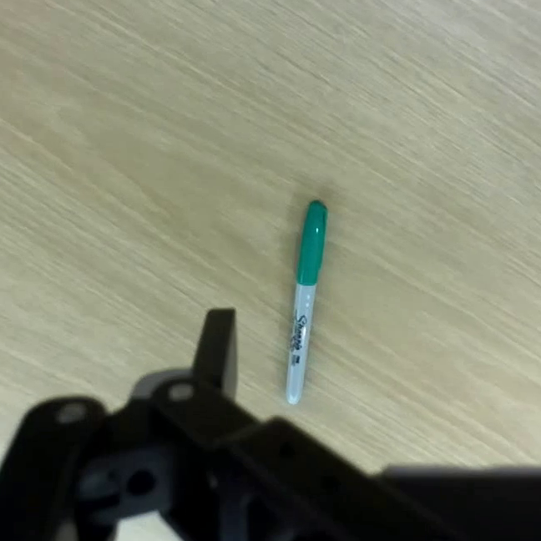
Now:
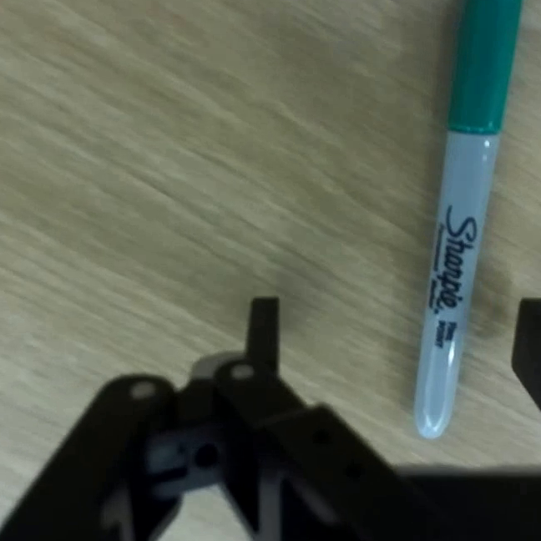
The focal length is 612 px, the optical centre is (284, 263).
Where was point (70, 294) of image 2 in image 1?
[142, 330]
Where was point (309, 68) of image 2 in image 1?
[243, 251]
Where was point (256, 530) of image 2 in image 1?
on the gripper
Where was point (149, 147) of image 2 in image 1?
[178, 275]
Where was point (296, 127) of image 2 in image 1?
[237, 272]
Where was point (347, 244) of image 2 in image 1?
[258, 319]
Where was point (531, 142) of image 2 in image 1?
[334, 284]
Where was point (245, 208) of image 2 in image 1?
[216, 301]
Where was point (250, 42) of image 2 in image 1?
[220, 240]
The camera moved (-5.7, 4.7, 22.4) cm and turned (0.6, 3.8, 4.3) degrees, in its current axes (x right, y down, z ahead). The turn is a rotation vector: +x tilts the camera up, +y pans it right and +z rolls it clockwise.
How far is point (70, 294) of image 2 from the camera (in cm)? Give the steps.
Same point in image 1: (142, 330)
Lens distortion: small
Without the rotation = (142, 330) rotated by (-0.6, -3.8, -4.3) degrees = (104, 350)
Disparity in y = 350 − 294 = 56 px
Pixels from centre = 350 − 263 = 87 px
Depth = (focal length × move down − pixels from centre × move ahead) ÷ disparity = (612 × 4.7 − 87 × 22.4) ÷ 56 = (2876.4 − 1948.8) ÷ 56 = 927.6 ÷ 56 = 16.6 cm
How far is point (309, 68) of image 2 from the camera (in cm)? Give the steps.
Same point in image 1: (243, 251)
Lens distortion: small
Without the rotation = (243, 251) rotated by (-0.6, -3.8, -4.3) degrees = (201, 262)
Disparity in y = 262 − 68 = 194 px
Pixels from centre = 262 − 263 = -1 px
Depth = (focal length × move down − pixels from centre × move ahead) ÷ disparity = (612 × 4.7 − (-1) × 22.4) ÷ 194 = (2876.4 − (-22.4)) ÷ 194 = 2898.8 ÷ 194 = 14.9 cm
